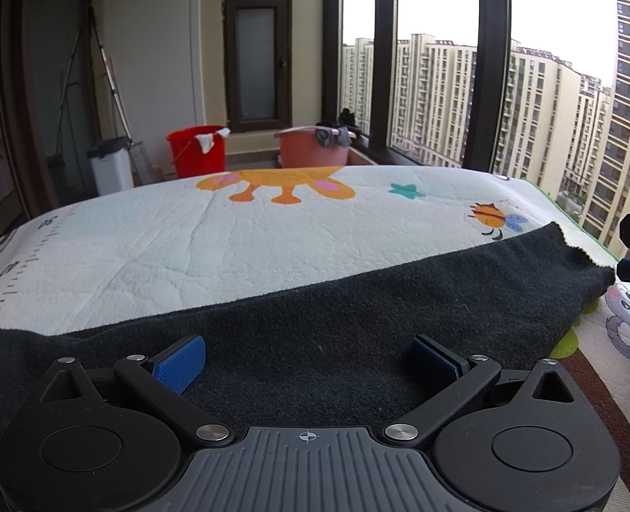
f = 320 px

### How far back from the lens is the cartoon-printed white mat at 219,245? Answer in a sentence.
Relative to the camera, the cartoon-printed white mat at 219,245 sits at a depth of 0.262 metres.

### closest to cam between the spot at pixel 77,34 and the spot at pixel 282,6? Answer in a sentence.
Of the spot at pixel 282,6 and the spot at pixel 77,34, the one nearer the lens is the spot at pixel 77,34.

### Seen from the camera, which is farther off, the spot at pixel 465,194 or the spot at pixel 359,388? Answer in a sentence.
For the spot at pixel 465,194 versus the spot at pixel 359,388, the deeper object is the spot at pixel 465,194.

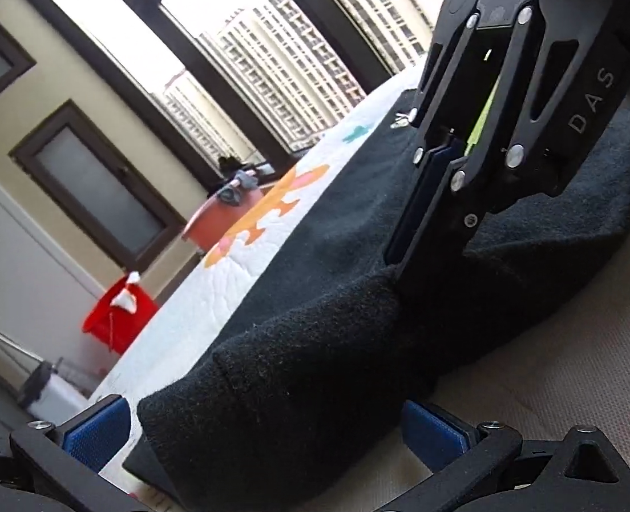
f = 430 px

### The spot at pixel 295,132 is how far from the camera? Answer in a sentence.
From where the picture was taken, the spot at pixel 295,132 is about 1.680 metres away.

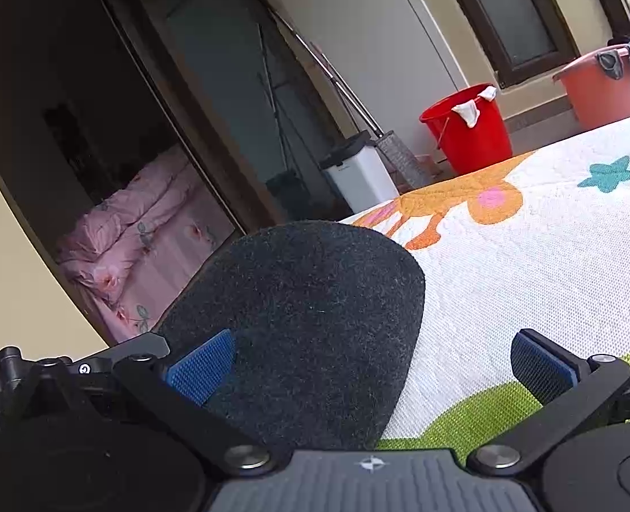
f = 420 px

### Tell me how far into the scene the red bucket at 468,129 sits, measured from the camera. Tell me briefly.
The red bucket at 468,129 sits 1.529 metres from the camera.

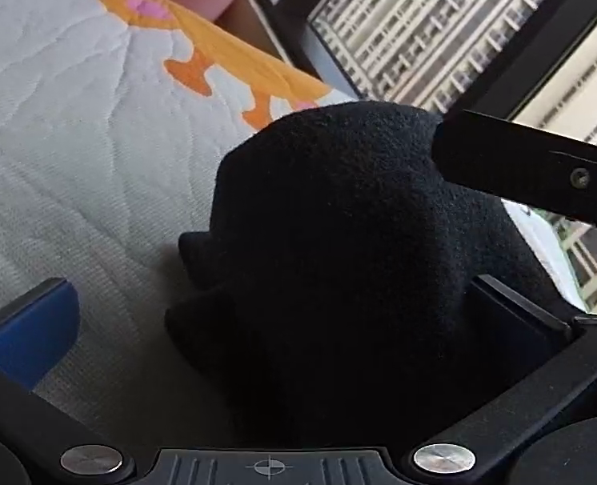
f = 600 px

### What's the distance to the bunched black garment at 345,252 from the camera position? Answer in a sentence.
Measured from the camera, the bunched black garment at 345,252 is 0.148 metres away.

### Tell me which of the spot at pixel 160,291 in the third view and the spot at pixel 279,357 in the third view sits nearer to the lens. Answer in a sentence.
Measured from the camera, the closer of the spot at pixel 160,291 in the third view and the spot at pixel 279,357 in the third view is the spot at pixel 279,357 in the third view.

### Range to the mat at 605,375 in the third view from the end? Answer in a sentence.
The depth of the mat at 605,375 in the third view from the end is 0.127 metres.

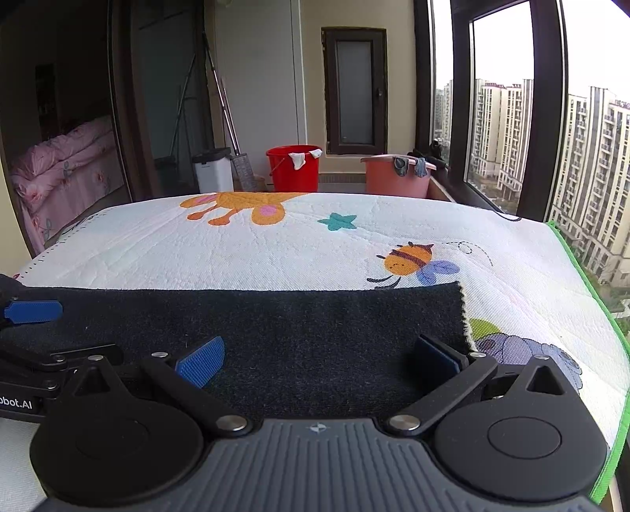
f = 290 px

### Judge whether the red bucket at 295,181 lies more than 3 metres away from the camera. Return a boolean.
False

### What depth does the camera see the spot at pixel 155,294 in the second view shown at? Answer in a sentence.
Looking through the camera, the spot at pixel 155,294 in the second view shown is about 2.128 metres away.

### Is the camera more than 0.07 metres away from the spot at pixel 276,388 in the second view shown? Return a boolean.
True

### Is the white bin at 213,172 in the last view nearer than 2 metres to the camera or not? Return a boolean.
True

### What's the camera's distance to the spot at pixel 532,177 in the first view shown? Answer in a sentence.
The spot at pixel 532,177 in the first view shown has a depth from the camera of 0.804 metres.

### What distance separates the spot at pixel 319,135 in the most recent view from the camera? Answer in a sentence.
Looking through the camera, the spot at pixel 319,135 in the most recent view is about 1.965 metres away.

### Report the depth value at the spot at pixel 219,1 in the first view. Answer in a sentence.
The camera sees the spot at pixel 219,1 in the first view at a depth of 1.449 metres.

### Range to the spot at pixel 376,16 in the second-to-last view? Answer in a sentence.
The depth of the spot at pixel 376,16 in the second-to-last view is 1.397 metres.

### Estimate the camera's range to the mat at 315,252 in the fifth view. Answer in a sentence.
The distance from the camera to the mat at 315,252 in the fifth view comes out to 0.282 metres.

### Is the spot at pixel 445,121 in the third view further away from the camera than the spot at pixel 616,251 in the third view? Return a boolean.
True

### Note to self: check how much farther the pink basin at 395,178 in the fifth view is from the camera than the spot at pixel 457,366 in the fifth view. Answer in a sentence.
The additional distance from the camera to the pink basin at 395,178 in the fifth view, beyond the spot at pixel 457,366 in the fifth view, is 1.282 metres.

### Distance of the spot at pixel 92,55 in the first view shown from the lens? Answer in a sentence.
The depth of the spot at pixel 92,55 in the first view shown is 1.296 metres.

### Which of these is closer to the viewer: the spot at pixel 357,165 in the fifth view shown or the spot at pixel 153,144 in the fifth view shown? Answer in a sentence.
Looking at the spot at pixel 357,165 in the fifth view shown and the spot at pixel 153,144 in the fifth view shown, what sits nearer the lens is the spot at pixel 153,144 in the fifth view shown.

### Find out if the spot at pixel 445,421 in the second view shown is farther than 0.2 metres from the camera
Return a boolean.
False

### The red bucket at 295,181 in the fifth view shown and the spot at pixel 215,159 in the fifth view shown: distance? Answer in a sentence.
From the red bucket at 295,181 in the fifth view shown to the spot at pixel 215,159 in the fifth view shown it is 0.485 metres.

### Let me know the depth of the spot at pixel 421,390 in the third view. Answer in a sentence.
The spot at pixel 421,390 in the third view sits 0.191 metres from the camera.

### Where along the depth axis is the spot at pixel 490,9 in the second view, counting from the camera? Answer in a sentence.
From the lens, the spot at pixel 490,9 in the second view is about 0.137 metres away.

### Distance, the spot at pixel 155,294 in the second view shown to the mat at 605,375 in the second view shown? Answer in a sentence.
The spot at pixel 155,294 in the second view shown and the mat at 605,375 in the second view shown are 2.217 metres apart.

